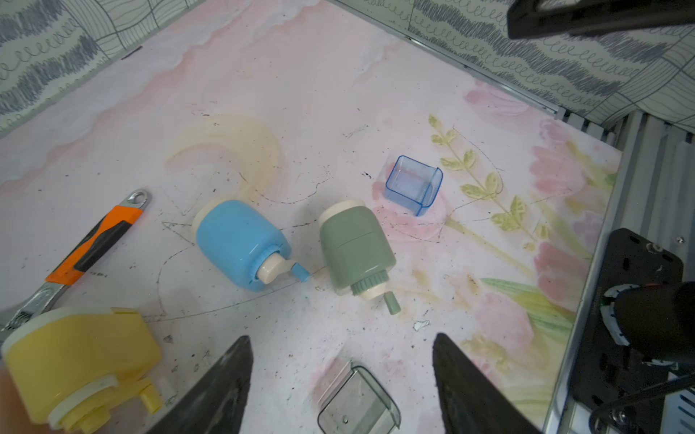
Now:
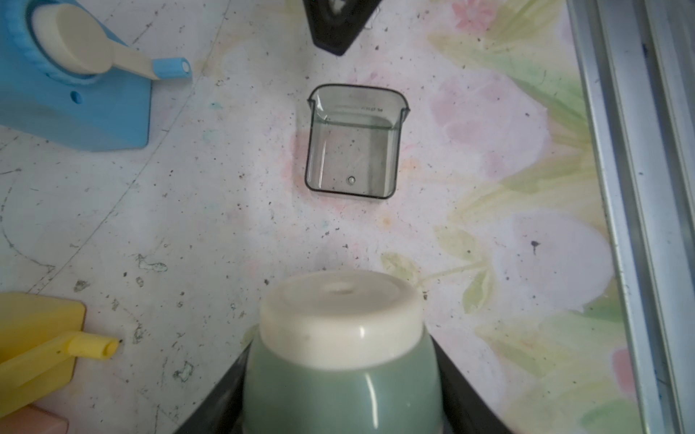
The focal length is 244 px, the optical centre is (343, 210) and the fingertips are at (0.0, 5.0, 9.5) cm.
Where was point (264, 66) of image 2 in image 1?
[347, 299]
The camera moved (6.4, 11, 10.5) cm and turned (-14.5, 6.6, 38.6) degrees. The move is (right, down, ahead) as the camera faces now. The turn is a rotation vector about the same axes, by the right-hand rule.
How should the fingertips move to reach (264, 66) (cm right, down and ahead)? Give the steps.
Match in image 1: (347, 299)
Lens distortion: small, but non-square pixels can throw off triangulation
Depth ≈ 17.2 cm
Right of the camera ≈ -5.6 cm
Down from the camera ≈ -9.6 cm
Offset = (right, down, depth) − fingertips = (-5.6, -9.6, 17.2) − (0.0, 5.0, 9.5) = (-5.6, -14.6, 7.7) cm
Is that point where the fingertips would close? no
